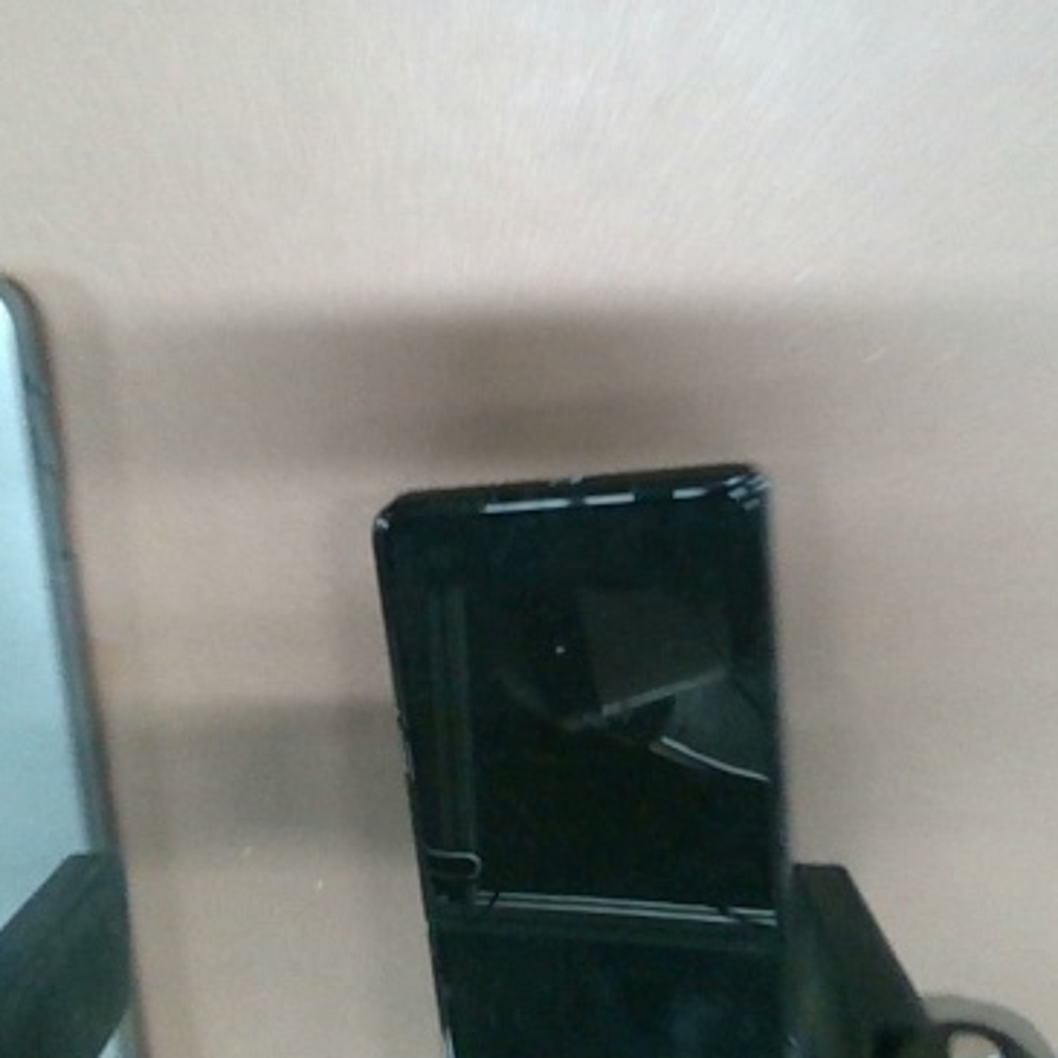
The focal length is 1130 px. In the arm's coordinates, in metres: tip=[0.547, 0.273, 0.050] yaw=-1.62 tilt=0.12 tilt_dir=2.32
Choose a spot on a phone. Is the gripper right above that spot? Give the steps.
Phone: at (595, 769)
Where the gripper would land: (498, 770)
Error right in the picture ≈ 0.017 m
Error up in the picture ≈ 0.001 m
Picture right, in the arm's axes = (cos(yaw), sin(yaw)) = (cos(-1.62), sin(-1.62)) = (-0.049, -0.999)
Picture up, in the arm's axes = (-sin(yaw), cos(yaw)) = (0.999, -0.049)
Move = error right · picture right + error up · picture up = 0.017 · (-0.049, -0.999) + 0.001 · (0.999, -0.049) = (0.000, -0.017) m
Target = tip + move = (0.547, 0.273) + (0.000, -0.017) = (0.547, 0.256) m
Length of the move = √(0.000² + (-0.017)²) = 0.017 m
Lined up (within 0.02 m)? 0.017 < 0.02, so yes
